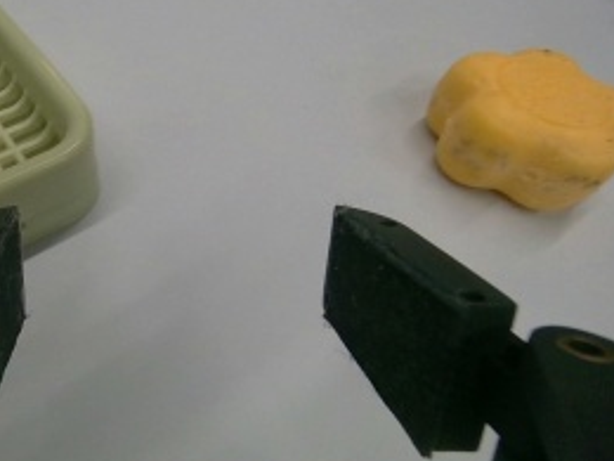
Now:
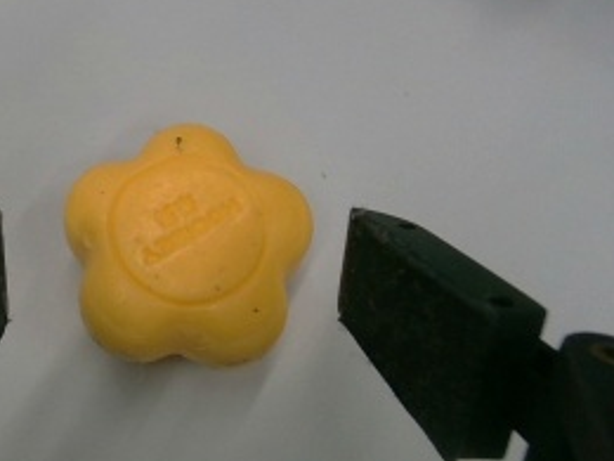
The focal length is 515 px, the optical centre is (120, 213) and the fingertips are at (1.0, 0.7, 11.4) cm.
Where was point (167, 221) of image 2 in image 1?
[540, 84]
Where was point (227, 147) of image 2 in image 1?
[577, 68]
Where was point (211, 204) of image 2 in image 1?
[570, 85]
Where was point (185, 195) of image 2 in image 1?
[552, 76]
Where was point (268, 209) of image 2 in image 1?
[612, 99]
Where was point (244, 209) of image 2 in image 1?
[595, 94]
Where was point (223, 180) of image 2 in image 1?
[576, 78]
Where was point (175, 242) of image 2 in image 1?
[546, 95]
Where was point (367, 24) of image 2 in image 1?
out of view
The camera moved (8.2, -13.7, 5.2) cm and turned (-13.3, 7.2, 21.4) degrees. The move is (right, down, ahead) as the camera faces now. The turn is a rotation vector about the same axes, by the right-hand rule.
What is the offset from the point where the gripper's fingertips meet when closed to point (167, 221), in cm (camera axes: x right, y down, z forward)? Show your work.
In image 1: (540, 84)
Lens distortion: small
Corrected for the turn = (540, 84) rotated by (13.3, -7.2, -21.4) degrees = (387, -177)
Disparity in y = -177 - 221 = -398 px
Pixels from centre = -177 - 213 = -390 px
Depth = (focal length × move down - pixels from centre × move ahead) / disparity = (515 × (-13.7) - (-390) × 5.2) / (-398) = (-7055.5 - (-2028)) / (-398) = -5027.5 / (-398) = 12.6 cm
Right of the camera = (x - centre x) × depth / focal length = (167 - 120) × 12.6 / 515 = 1.1 cm
Down from the camera = (y - centre y) × depth / focal length = (221 - 213) × 12.6 / 515 = 0.2 cm
From the fingertips = (right, down, depth) - fingertips = (1.1, 0.2, 12.6) - (1.0, 0.7, 11.4) = (0.1, -0.5, 1.2) cm
Between the fingers? maybe
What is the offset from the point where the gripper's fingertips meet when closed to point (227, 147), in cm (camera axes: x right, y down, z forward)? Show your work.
In image 1: (577, 68)
Lens distortion: small
Corrected for the turn = (577, 68) rotated by (13.3, -7.2, -21.4) degrees = (418, -207)
Disparity in y = -207 - 147 = -354 px
Pixels from centre = -207 - 213 = -420 px
Depth = (focal length × move down - pixels from centre × move ahead) / disparity = (515 × (-13.7) - (-420) × 5.2) / (-354) = (-7055.5 - (-2184)) / (-354) = -4871.5 / (-354) = 13.8 cm
Right of the camera = (x - centre x) × depth / focal length = (227 - 120) × 13.8 / 515 = 2.9 cm
Down from the camera = (y - centre y) × depth / focal length = (147 - 213) × 13.8 / 515 = -1.8 cm
From the fingertips = (right, down, depth) - fingertips = (2.9, -1.8, 13.8) - (1.0, 0.7, 11.4) = (1.9, -2.5, 2.4) cm
Between the fingers? no
